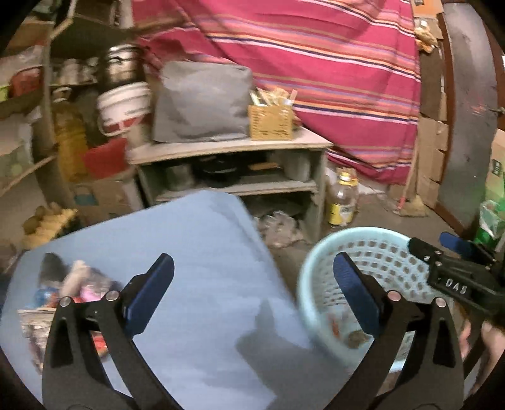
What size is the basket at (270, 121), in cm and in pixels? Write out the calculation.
Actual span ≈ 15.1 cm
Edges: (249, 122), (292, 122)
Span in pixels = 292 - 249 = 43 px
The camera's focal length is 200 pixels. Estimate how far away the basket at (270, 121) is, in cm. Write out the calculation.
Distance = focal length * actual span / span in pixels = 200 * 15.1 / 43 = 70.2 cm
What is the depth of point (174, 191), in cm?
83.4
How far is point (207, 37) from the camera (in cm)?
73.1
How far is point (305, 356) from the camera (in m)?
0.15
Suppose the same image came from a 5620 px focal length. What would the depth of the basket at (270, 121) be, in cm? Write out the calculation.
Distance = focal length * actual span / span in pixels = 5620 * 15.1 / 43 = 1973.5 cm
